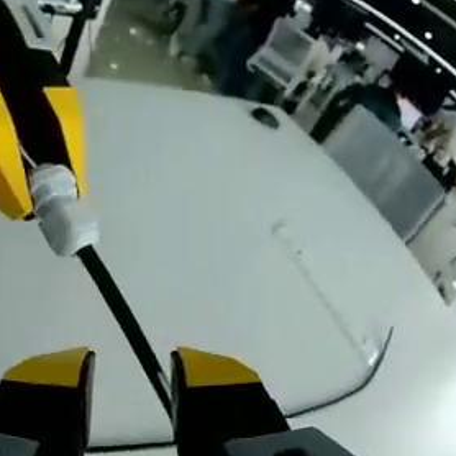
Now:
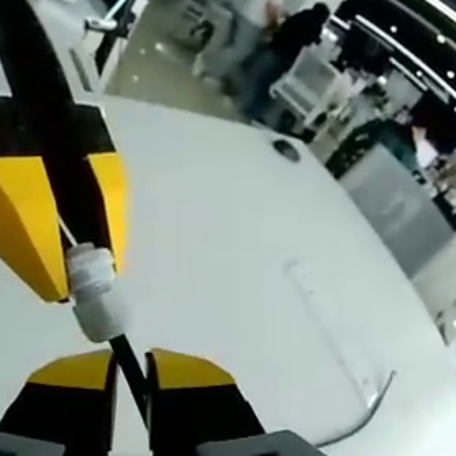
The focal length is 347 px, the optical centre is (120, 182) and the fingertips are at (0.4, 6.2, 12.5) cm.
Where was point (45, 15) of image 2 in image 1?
out of view
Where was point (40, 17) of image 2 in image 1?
out of view
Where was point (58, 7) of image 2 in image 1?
out of view
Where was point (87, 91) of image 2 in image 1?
[40, 37]
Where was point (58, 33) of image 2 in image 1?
out of view
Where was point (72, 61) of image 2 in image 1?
[25, 15]
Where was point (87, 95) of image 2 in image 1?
[39, 41]
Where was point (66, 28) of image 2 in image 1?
out of view
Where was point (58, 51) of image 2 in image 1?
[10, 7]
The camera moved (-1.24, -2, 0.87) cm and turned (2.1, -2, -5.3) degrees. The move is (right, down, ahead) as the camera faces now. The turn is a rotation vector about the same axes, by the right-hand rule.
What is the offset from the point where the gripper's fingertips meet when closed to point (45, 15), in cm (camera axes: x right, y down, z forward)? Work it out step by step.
In image 1: out of view, so can't triangulate
Estimated depth ≈ 13.5 cm
Right of the camera ≈ -3.2 cm
Down from the camera ≈ -7.2 cm
Offset = (right, down, depth) − fingertips = (-3.2, -7.2, 13.5) − (0.4, 6.2, 12.5) = (-3.6, -13.4, 1.0) cm
If I closed now, would that point be between the fingertips? no
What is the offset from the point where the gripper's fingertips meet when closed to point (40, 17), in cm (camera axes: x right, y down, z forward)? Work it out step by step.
In image 1: out of view, so can't triangulate
Estimated depth ≈ 13.2 cm
Right of the camera ≈ -3.4 cm
Down from the camera ≈ -7.0 cm
Offset = (right, down, depth) − fingertips = (-3.4, -7.0, 13.2) − (0.4, 6.2, 12.5) = (-3.8, -13.2, 0.7) cm
If I closed now, would that point be between the fingertips? no
